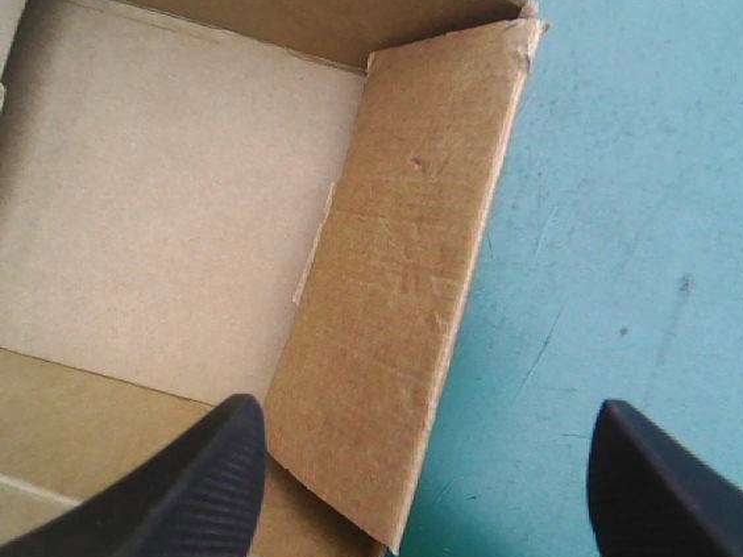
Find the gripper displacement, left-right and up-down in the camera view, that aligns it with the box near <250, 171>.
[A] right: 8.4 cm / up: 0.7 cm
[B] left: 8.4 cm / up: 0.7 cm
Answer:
[B] left: 8.4 cm / up: 0.7 cm
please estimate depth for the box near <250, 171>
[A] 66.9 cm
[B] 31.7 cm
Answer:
[B] 31.7 cm
